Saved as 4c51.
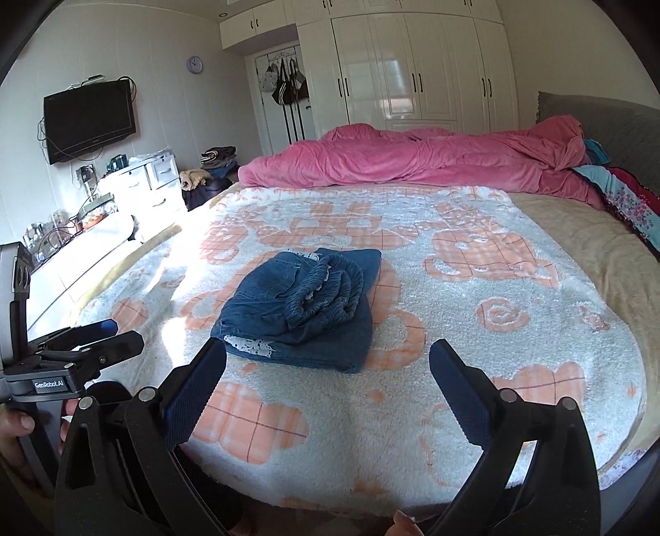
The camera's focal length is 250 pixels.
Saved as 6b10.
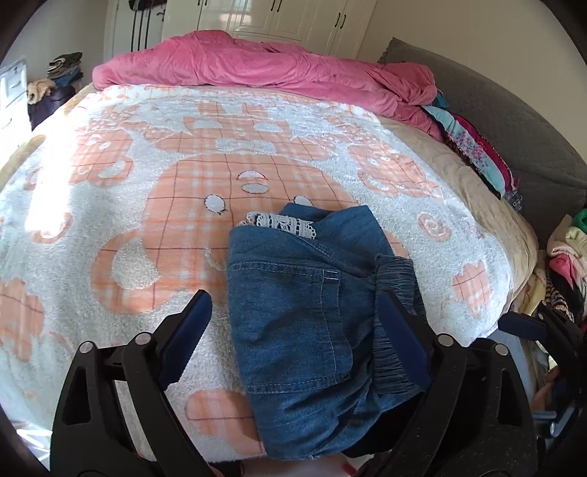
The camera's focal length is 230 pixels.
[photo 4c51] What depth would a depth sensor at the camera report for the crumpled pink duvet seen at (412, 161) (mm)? About 789 mm
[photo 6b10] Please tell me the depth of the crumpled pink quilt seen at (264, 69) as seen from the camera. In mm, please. About 636 mm
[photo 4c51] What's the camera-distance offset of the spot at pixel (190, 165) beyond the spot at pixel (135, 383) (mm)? About 1808 mm
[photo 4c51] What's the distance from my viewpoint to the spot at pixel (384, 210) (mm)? About 615 mm
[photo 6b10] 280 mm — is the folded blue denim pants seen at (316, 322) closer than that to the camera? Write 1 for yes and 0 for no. 1
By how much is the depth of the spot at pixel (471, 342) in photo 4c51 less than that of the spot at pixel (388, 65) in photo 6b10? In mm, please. 771 mm
